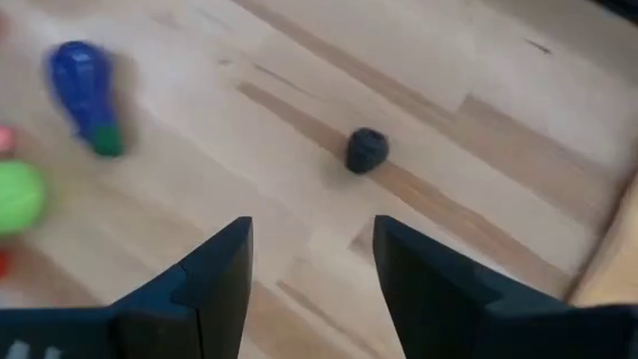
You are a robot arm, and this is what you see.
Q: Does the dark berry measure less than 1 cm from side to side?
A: no
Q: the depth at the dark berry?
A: roughly 20.3 cm
